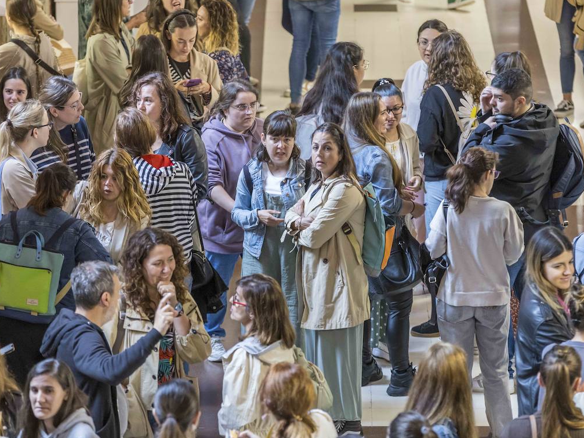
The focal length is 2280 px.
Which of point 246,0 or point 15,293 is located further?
point 246,0

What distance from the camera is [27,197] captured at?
11.5m

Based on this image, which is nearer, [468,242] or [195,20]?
[468,242]

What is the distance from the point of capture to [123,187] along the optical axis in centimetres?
1094

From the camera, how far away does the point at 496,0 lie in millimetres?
27337

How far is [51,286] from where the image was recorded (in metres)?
10.3

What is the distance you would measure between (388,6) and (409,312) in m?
14.8

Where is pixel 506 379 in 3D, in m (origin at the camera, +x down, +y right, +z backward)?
(0.81, 1.09, -11.55)

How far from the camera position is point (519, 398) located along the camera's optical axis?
10.4m

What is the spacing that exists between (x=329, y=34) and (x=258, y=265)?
29.0 ft

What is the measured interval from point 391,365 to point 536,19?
13494 mm

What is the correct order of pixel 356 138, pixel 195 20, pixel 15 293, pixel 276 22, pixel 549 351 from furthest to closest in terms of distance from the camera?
1. pixel 276 22
2. pixel 195 20
3. pixel 356 138
4. pixel 15 293
5. pixel 549 351

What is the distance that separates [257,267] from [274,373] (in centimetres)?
408

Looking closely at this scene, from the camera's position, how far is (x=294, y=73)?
21.1 metres

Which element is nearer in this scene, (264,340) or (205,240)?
(264,340)

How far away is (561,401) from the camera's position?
7.85 meters

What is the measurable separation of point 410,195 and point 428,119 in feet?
3.43

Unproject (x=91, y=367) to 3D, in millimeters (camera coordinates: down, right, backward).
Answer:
(558, -755, -8560)

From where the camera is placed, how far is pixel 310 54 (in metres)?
21.3

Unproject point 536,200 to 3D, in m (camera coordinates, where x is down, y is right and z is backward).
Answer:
(-0.10, 1.35, -12.58)

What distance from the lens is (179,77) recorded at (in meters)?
15.0

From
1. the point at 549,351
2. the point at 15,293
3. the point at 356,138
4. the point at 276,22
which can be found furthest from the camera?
the point at 276,22

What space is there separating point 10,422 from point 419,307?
7.01 meters
